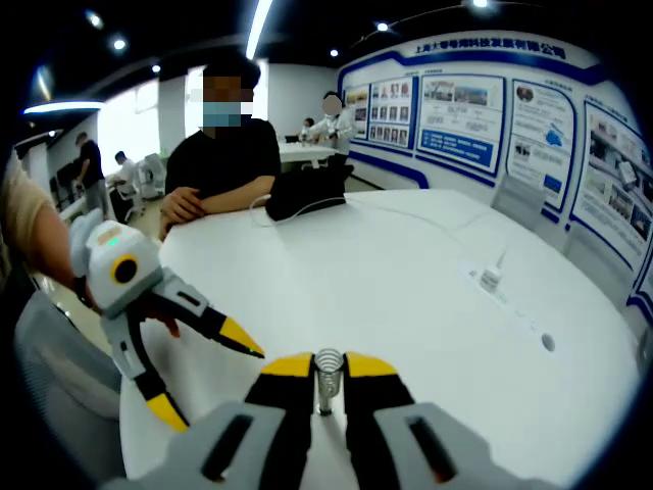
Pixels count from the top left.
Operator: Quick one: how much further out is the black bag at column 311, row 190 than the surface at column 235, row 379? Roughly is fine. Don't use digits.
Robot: Fourteen inches
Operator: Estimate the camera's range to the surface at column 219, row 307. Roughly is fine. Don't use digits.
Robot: Eleven inches
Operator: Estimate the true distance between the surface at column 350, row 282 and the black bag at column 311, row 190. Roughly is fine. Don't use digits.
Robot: Twelve inches
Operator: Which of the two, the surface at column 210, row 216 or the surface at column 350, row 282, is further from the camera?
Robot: The surface at column 210, row 216
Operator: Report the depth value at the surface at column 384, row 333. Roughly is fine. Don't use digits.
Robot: Ten inches
